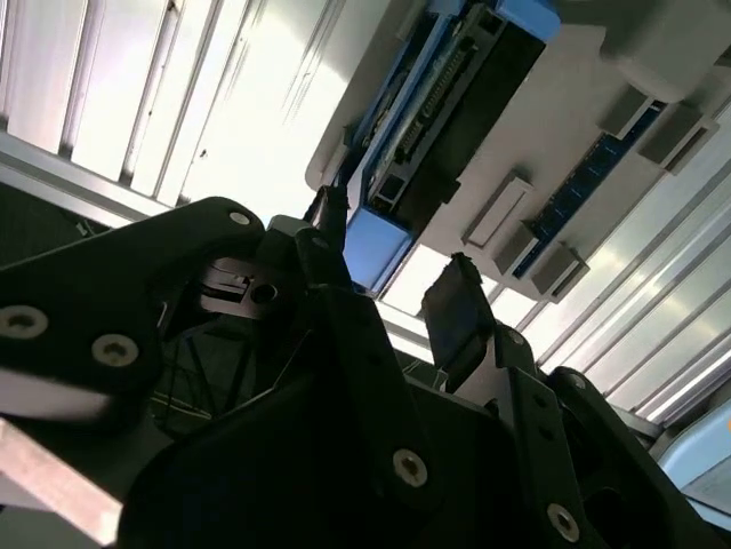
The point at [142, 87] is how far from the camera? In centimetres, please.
It's about 27.2cm away.
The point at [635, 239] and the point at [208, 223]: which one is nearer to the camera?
The closer one is the point at [208, 223].
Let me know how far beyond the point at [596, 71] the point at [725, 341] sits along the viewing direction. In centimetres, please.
Something like 11.5cm.
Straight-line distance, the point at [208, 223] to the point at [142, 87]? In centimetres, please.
Just about 22.7cm.
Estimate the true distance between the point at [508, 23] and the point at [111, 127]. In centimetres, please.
About 25.8cm, straight-line.
